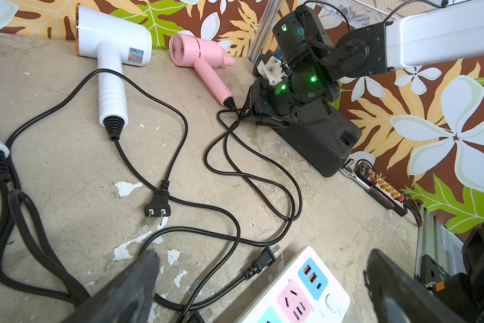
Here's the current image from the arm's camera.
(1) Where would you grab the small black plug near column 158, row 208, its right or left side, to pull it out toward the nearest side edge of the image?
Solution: Left
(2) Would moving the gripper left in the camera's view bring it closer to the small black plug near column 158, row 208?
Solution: Yes
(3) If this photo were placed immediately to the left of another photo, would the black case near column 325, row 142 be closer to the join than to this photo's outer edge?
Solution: Yes
